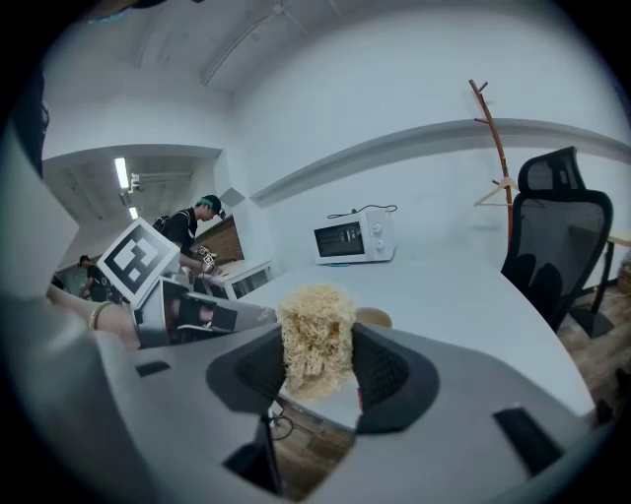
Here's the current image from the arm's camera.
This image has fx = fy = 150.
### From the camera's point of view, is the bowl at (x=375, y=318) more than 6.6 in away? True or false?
true

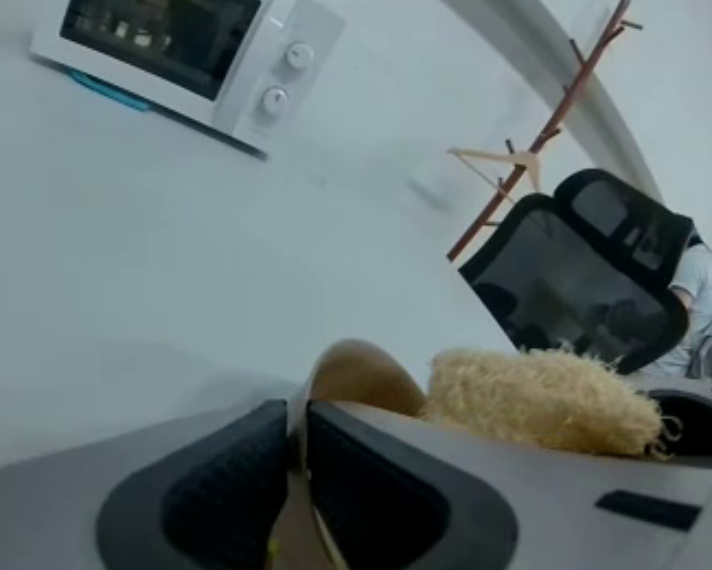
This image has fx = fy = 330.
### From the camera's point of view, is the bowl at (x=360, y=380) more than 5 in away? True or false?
true

